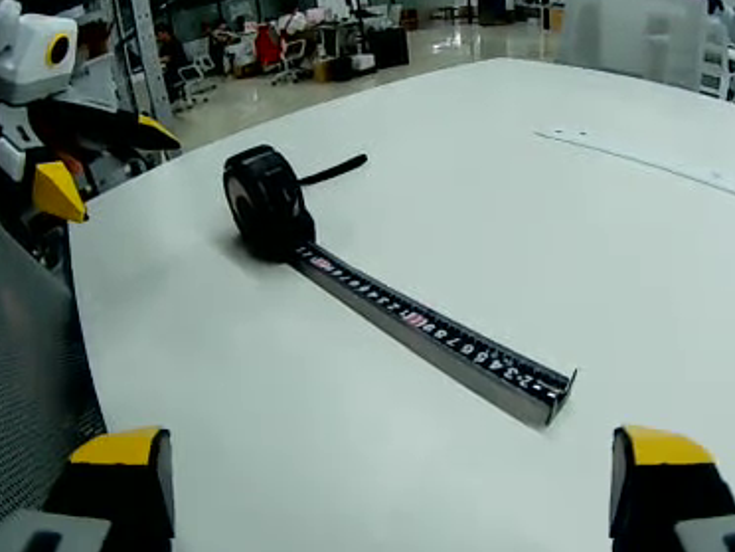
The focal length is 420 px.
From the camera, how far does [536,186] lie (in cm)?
39.4

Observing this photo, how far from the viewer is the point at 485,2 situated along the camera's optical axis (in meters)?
4.949

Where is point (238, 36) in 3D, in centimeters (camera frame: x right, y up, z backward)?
(-183.9, 321.3, -485.1)

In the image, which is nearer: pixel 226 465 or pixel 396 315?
pixel 226 465

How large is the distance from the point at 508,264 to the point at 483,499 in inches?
7.22

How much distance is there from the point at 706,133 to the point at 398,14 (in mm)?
5645

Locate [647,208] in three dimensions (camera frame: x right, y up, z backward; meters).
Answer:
(0.270, 0.060, -0.336)

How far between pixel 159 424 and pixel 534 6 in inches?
260.24

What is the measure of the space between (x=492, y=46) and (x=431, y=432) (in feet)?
17.632

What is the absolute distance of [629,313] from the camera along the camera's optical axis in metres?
0.240

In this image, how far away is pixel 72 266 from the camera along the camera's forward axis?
0.398 m

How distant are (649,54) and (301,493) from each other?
1.198 metres

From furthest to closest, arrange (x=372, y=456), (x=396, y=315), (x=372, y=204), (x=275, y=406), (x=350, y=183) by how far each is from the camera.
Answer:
(x=350, y=183), (x=372, y=204), (x=396, y=315), (x=275, y=406), (x=372, y=456)

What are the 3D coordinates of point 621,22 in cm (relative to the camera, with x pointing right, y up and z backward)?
(69.4, 68.5, -83.5)

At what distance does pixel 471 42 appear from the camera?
460.5 centimetres

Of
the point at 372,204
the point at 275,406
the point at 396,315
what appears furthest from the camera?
the point at 372,204

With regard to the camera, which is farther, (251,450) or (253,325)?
(253,325)

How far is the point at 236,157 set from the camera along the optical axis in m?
0.325

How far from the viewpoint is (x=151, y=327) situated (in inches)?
11.69

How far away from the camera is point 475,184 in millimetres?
411

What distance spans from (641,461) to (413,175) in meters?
0.402

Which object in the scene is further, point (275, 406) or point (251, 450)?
point (275, 406)

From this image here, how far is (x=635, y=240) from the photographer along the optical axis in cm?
29.9
